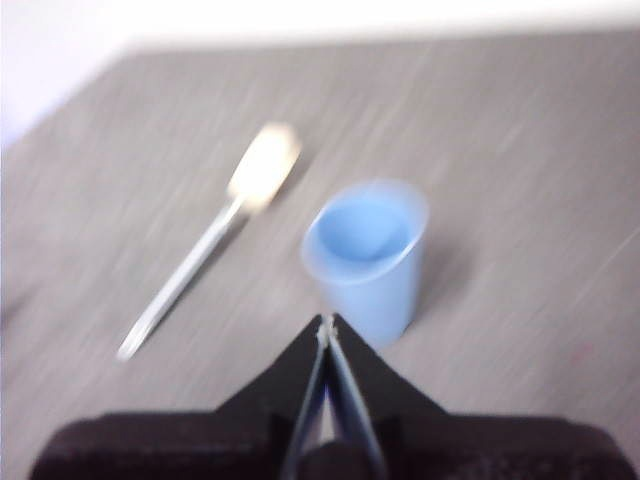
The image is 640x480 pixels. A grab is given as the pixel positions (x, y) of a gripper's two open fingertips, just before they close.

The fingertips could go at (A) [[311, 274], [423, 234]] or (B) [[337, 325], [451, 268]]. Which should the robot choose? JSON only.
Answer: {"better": "A", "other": "slips"}

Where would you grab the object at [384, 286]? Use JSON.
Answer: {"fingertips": [[309, 266], [427, 242]]}

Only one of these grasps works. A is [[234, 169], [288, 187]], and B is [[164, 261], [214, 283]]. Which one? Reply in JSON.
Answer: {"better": "A", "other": "off_balance"}

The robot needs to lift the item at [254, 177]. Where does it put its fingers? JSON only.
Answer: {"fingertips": [[231, 176], [279, 192]]}

